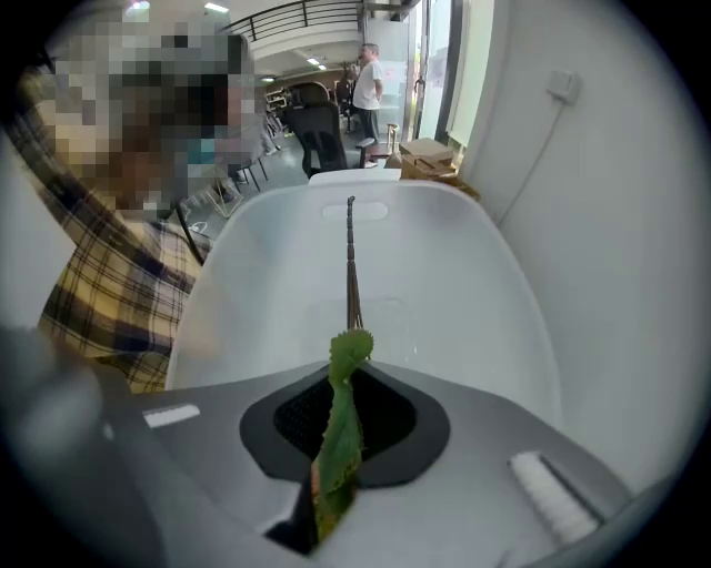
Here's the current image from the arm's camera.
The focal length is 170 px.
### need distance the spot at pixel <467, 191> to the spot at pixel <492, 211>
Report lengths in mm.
225 mm

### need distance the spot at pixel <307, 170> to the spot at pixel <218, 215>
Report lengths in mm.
1551 mm

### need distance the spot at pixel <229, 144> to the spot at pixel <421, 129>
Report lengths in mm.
2429 mm

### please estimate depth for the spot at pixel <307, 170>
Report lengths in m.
1.345 m

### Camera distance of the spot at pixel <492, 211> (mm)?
544 mm

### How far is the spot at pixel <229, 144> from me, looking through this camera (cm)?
146.2 cm

